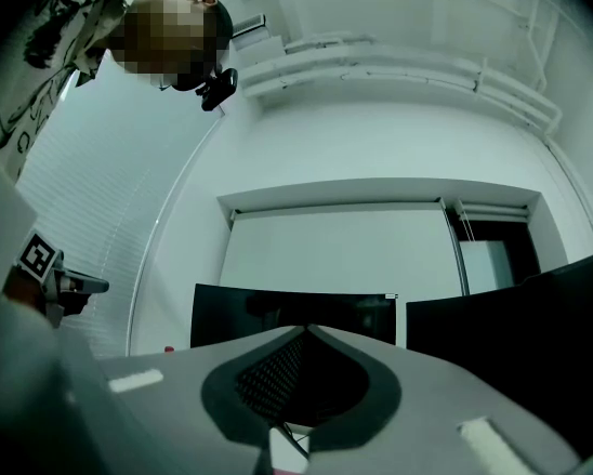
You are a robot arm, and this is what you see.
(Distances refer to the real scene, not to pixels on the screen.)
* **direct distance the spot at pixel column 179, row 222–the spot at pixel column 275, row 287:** 0.57 m
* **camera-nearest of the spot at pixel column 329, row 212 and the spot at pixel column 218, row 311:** The spot at pixel column 218, row 311
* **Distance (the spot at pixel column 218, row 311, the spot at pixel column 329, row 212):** 0.70 m
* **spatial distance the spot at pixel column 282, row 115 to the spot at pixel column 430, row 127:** 1.19 m
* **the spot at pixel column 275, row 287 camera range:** 0.78 m
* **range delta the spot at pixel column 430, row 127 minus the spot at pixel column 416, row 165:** 0.12 m
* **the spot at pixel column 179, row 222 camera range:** 0.72 m
